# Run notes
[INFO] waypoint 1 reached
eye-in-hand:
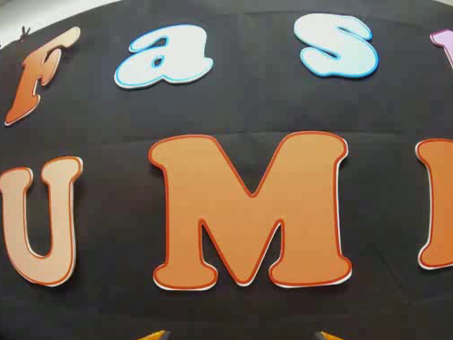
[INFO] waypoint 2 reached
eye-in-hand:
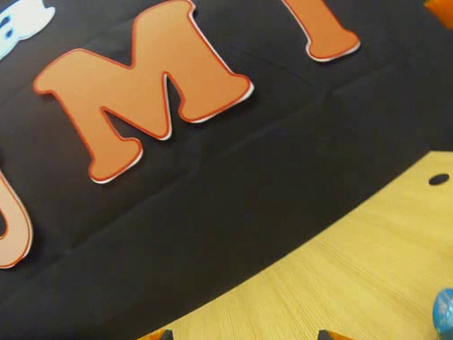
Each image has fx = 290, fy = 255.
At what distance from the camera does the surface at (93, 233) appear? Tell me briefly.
The depth of the surface at (93, 233) is 0.586 m.
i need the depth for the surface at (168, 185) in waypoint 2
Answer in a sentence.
The camera sees the surface at (168, 185) in waypoint 2 at a depth of 0.609 m.
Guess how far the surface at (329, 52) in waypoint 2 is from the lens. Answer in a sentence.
Seen from the camera, the surface at (329, 52) in waypoint 2 lies at a depth of 0.593 m.
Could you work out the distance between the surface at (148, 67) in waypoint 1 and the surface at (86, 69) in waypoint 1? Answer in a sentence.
Going straight from the surface at (148, 67) in waypoint 1 to the surface at (86, 69) in waypoint 1 covers 0.186 m.
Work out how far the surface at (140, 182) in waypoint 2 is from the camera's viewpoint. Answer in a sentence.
The depth of the surface at (140, 182) in waypoint 2 is 0.595 m.
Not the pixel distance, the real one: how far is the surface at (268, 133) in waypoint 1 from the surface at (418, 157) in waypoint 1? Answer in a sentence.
The segment joining the surface at (268, 133) in waypoint 1 and the surface at (418, 157) in waypoint 1 has a length of 0.333 m.
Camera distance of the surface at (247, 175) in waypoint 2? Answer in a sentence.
From where the picture was taken, the surface at (247, 175) in waypoint 2 is about 0.640 m away.
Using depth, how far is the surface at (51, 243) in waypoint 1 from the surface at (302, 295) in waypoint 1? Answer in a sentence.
distance from the surface at (51, 243) in waypoint 1 to the surface at (302, 295) in waypoint 1 is roughly 0.577 m
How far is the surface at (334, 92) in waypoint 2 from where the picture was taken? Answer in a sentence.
The surface at (334, 92) in waypoint 2 lies at roughly 0.639 m from the camera.
